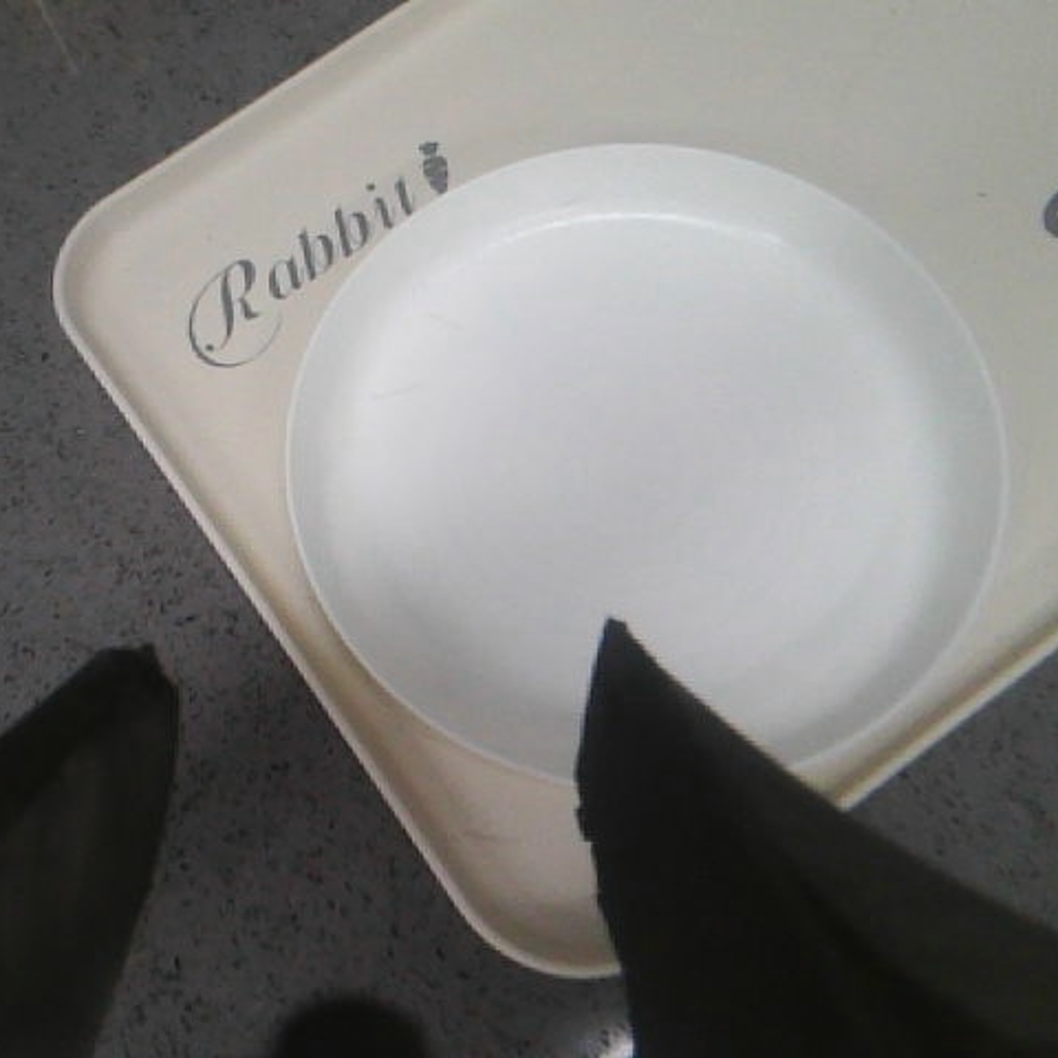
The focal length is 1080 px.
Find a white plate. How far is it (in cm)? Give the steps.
Pixel: (644, 384)
Edge pixels: (290, 484), (1000, 431)
Size in pixels = √((1000 - 290)² + (484 - 431)²) = 712 px
True size ≈ 18.3 cm
Distance = focal length · true size / size in pixels = 1080 · 18.3 / 712 = 27.8 cm
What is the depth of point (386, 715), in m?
0.282
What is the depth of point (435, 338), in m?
0.316
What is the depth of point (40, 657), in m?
0.302
